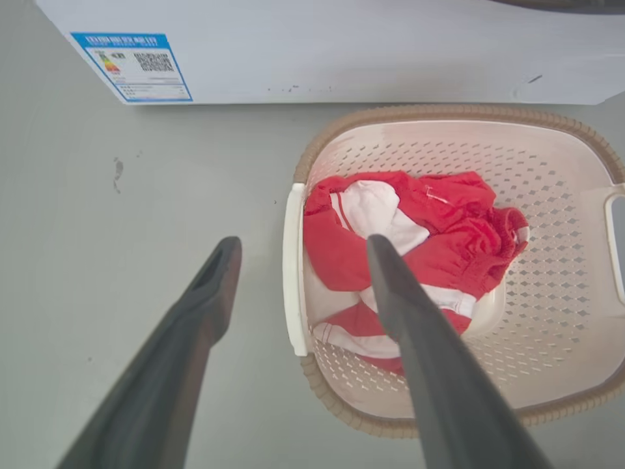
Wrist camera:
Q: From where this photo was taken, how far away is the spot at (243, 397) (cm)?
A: Approx. 36 cm
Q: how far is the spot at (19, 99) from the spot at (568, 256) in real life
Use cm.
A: Approx. 65 cm
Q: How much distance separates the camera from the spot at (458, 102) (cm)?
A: Approx. 40 cm
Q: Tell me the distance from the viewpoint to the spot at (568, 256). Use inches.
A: Approx. 13 in
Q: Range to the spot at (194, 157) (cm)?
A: Approx. 38 cm
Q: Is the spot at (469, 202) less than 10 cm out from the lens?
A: No
